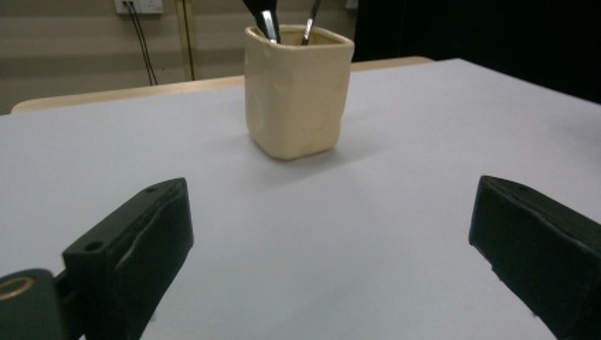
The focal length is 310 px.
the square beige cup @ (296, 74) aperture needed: 9.4 cm
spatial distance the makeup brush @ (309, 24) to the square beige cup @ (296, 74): 9.0 cm
